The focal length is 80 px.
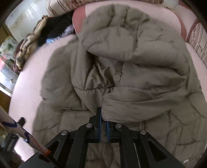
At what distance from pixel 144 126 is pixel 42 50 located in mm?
647

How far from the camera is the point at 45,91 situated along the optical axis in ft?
0.540

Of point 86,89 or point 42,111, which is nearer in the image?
point 86,89

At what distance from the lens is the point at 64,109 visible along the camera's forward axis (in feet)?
0.512

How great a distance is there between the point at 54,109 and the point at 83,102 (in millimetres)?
80

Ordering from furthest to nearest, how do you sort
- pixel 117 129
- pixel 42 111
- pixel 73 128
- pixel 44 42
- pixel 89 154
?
pixel 44 42
pixel 42 111
pixel 73 128
pixel 89 154
pixel 117 129

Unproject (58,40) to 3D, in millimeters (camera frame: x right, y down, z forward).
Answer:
(-284, -315, 385)

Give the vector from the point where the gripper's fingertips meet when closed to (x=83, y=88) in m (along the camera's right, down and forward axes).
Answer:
(-0.033, -0.038, 0.006)

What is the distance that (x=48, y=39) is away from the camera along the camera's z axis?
0.389 meters

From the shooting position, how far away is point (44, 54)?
348mm

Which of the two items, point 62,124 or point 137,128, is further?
point 62,124

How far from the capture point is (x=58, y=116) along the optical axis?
0.150 meters

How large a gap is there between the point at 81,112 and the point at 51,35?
0.565 m

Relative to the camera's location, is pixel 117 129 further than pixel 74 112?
No

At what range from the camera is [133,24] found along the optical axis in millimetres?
122

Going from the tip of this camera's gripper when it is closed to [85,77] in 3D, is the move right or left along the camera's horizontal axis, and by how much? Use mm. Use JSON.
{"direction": "left", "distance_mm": 29}

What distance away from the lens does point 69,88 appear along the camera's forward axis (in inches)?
5.94

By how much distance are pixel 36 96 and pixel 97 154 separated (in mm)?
288

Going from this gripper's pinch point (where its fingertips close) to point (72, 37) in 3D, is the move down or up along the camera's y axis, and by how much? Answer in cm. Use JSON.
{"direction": "up", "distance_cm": 35.4}

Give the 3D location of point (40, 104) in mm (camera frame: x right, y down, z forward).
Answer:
(-169, 44, 169)

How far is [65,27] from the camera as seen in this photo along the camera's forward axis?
0.373 m

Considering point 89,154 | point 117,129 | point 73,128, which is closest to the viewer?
point 117,129

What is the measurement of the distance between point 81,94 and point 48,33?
58.9 cm

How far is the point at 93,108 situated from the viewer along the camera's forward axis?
13.6cm

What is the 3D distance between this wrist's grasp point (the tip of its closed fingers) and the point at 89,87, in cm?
4.4

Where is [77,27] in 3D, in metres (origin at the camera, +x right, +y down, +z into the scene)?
(-0.142, -0.362, 0.345)
